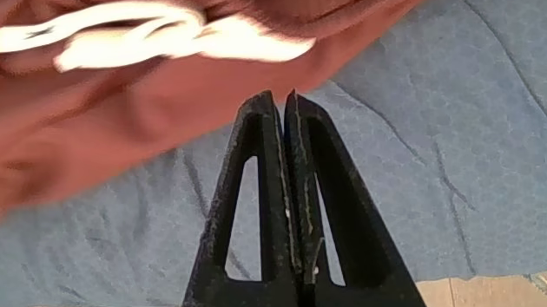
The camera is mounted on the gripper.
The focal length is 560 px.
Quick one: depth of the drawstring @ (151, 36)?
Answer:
Approximately 10 in
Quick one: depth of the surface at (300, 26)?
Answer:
Approximately 10 in
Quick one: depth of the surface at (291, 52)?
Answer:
Approximately 10 in
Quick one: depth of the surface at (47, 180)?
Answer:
Approximately 12 in
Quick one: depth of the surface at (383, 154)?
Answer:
Approximately 12 in
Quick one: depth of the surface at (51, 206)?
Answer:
Approximately 13 in
